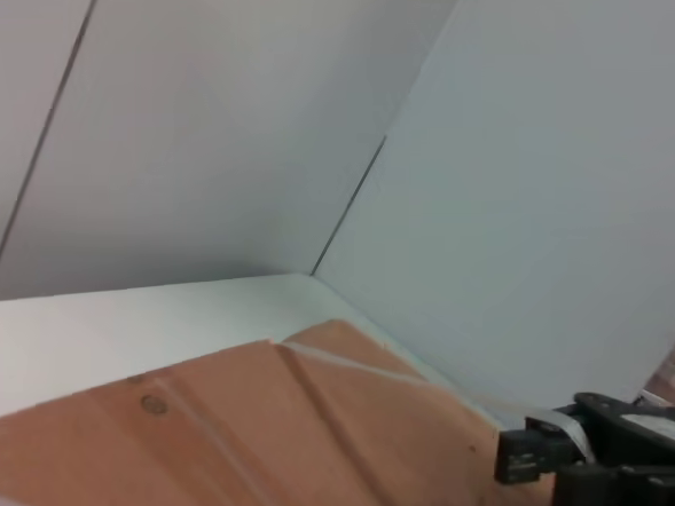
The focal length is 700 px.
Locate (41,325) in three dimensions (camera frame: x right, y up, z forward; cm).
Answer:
(-23.1, -5.7, 55.1)

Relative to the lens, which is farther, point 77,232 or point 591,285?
point 591,285

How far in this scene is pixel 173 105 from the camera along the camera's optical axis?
2.050ft

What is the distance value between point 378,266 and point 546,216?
0.215m

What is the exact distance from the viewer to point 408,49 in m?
0.792

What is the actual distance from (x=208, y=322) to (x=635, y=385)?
433mm

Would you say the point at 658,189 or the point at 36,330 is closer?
the point at 36,330

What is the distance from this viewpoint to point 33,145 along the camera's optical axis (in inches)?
22.09

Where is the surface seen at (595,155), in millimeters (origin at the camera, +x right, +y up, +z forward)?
(266, 101, 726)

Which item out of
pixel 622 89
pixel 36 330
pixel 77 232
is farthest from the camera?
pixel 622 89

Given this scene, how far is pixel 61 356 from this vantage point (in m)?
0.527

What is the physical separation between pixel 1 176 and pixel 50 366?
0.161m

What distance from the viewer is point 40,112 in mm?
549

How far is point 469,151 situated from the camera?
80.0 cm

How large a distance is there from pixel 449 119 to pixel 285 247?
248 millimetres

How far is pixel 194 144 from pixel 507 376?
0.422 meters

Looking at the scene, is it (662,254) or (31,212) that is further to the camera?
(662,254)

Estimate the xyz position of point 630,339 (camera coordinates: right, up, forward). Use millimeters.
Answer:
(298, -88, 713)

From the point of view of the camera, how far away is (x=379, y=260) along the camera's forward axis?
867 millimetres

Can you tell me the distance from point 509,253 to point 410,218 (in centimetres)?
12.9

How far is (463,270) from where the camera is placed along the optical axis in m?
0.807

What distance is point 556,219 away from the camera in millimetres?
749

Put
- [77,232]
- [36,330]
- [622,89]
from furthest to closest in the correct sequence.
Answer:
1. [622,89]
2. [77,232]
3. [36,330]
